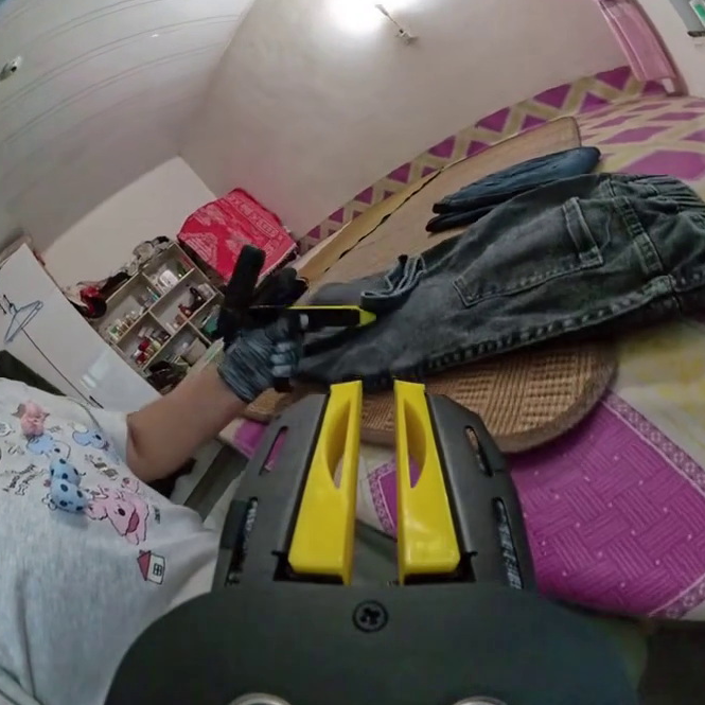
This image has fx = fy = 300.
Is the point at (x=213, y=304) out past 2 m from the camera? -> Yes.
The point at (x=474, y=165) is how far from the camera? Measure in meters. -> ~1.23 m.
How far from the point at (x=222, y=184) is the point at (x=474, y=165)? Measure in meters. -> ~3.41 m.
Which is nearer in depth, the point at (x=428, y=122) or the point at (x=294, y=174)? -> The point at (x=428, y=122).
